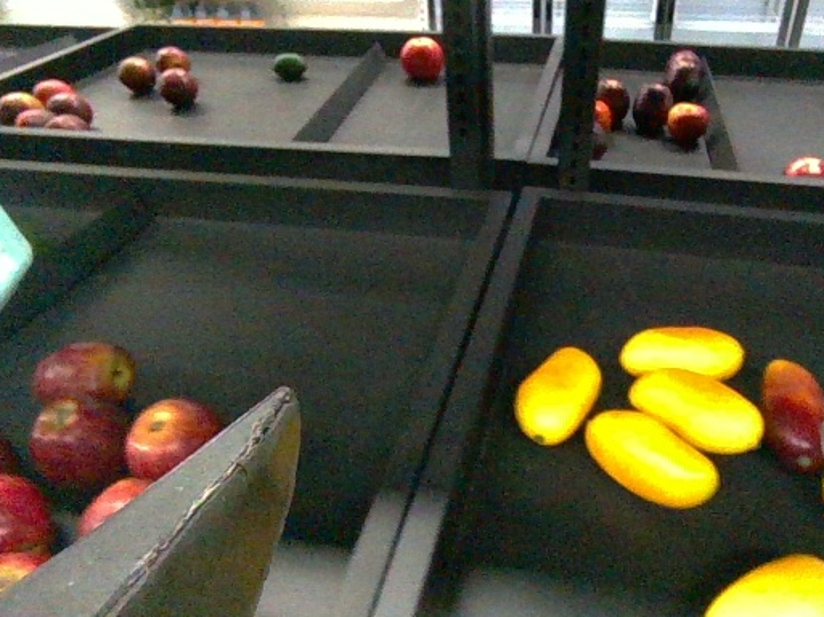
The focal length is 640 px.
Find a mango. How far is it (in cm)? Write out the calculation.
Position in the image: (649, 458)
Edges: (596, 416), (702, 502)
Size in pixels = sqrt((702 - 596)^2 + (502 - 416)^2) = 136 px
Real size: about 10.9 cm
Distance from the camera = focal length * real size / size in pixels = 640 * 10.9 / 136 = 51.3 cm
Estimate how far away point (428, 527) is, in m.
0.433
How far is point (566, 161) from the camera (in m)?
0.850
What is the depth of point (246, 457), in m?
0.081
